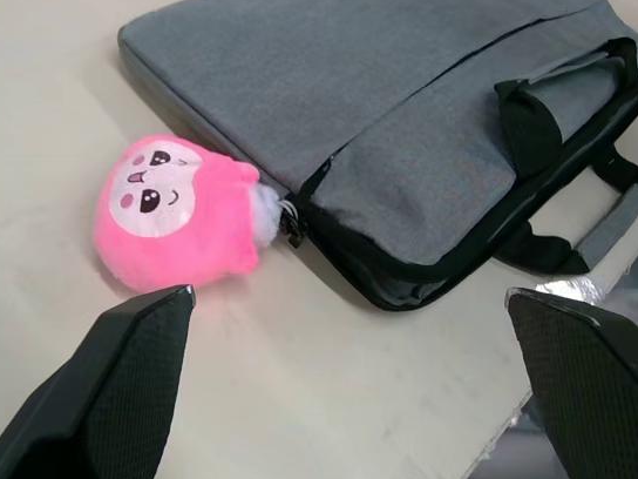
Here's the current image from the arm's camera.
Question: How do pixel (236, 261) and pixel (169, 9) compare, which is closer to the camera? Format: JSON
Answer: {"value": "pixel (236, 261)"}

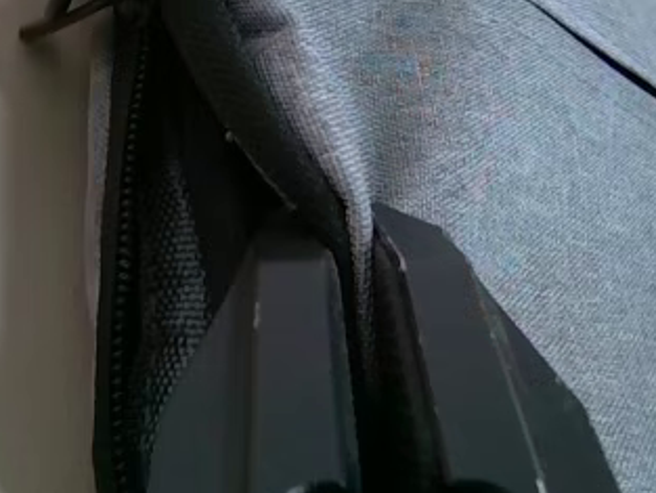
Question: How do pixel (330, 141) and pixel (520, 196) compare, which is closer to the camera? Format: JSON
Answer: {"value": "pixel (330, 141)"}

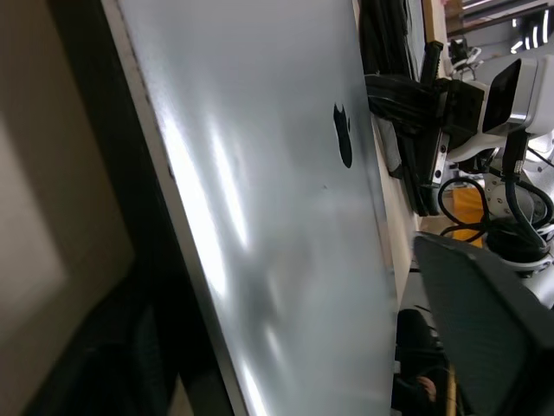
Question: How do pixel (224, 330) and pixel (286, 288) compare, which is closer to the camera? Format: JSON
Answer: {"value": "pixel (224, 330)"}

